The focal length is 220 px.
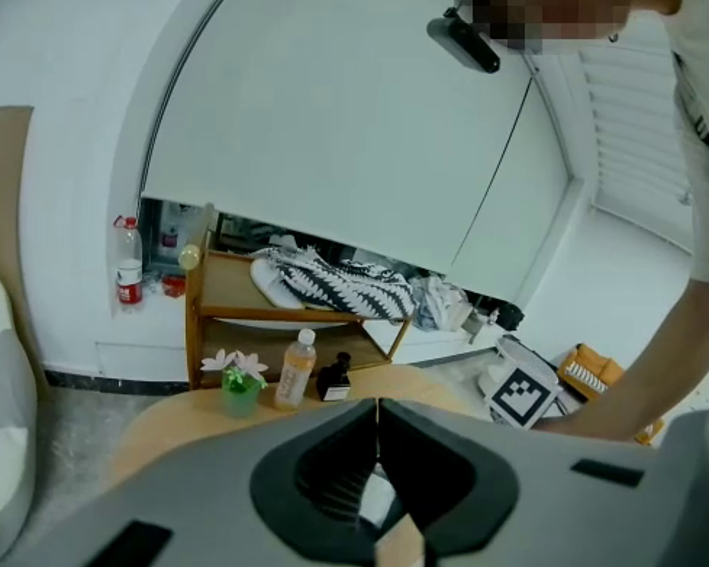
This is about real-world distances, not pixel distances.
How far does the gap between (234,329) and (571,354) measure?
3.91 meters

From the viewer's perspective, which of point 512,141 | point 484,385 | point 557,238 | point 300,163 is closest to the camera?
point 300,163

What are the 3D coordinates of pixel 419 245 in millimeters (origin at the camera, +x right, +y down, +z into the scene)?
(401, -237, 1308)

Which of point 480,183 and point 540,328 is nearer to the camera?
point 480,183

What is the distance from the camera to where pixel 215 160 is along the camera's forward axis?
671 millimetres

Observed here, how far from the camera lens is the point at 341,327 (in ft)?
3.14

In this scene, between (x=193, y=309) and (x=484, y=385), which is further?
(x=484, y=385)

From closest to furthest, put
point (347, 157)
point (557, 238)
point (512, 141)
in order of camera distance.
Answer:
point (347, 157) → point (512, 141) → point (557, 238)

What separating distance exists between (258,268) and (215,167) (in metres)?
0.45

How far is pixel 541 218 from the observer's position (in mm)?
1996

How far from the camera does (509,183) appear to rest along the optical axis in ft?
4.76

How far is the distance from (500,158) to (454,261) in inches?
33.96

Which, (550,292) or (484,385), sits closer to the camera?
(484,385)

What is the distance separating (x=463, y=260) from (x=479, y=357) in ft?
4.53

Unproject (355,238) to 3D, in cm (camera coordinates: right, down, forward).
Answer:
(0.6, -22.5, 108.5)

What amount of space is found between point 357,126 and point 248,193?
1.719 ft

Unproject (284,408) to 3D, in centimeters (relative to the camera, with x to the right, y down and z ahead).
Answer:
(-16.8, 28.9, 46.3)

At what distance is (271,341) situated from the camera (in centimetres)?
73.8

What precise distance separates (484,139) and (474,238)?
2.386ft

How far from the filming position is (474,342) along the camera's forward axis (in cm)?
194.7

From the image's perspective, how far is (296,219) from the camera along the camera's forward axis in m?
0.91

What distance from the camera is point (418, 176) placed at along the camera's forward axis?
107.1cm

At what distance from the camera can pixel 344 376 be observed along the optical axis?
54.9 cm
